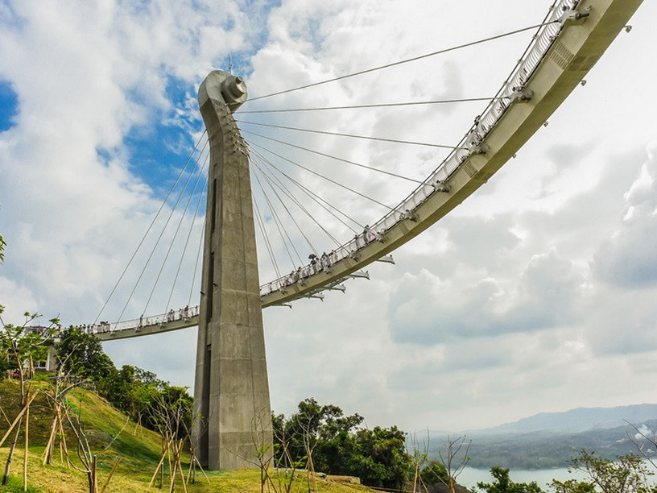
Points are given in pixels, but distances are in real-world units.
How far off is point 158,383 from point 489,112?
30977mm

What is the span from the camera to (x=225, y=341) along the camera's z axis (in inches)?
884

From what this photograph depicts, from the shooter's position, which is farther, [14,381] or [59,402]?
[14,381]

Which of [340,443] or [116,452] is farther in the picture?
[340,443]

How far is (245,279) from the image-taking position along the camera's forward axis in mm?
24378

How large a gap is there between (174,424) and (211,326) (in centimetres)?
1540

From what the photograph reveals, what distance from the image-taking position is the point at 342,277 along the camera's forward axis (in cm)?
2502

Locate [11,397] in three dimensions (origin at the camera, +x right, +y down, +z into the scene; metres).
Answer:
(-19.77, 9.42, 29.80)

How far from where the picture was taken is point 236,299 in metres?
23.6

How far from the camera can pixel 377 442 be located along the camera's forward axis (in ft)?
110

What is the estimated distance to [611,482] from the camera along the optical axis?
72.1 ft

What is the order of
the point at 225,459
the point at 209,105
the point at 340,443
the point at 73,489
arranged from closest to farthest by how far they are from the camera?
the point at 73,489 < the point at 225,459 < the point at 209,105 < the point at 340,443

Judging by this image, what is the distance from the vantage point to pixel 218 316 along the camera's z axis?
22.9 m

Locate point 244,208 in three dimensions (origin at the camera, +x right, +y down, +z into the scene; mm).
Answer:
(-4528, -2041, 26115)

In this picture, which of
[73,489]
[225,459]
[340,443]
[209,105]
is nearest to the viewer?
[73,489]

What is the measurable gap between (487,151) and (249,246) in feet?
44.1

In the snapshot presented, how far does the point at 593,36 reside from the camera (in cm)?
1204

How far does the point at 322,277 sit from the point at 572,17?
16400mm

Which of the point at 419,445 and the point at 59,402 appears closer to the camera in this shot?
the point at 59,402

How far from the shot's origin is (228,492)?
16339 mm

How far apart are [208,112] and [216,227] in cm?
681

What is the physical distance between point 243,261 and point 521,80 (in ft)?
50.5

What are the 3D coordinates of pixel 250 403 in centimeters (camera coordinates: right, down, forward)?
(-355, 711, 2215)
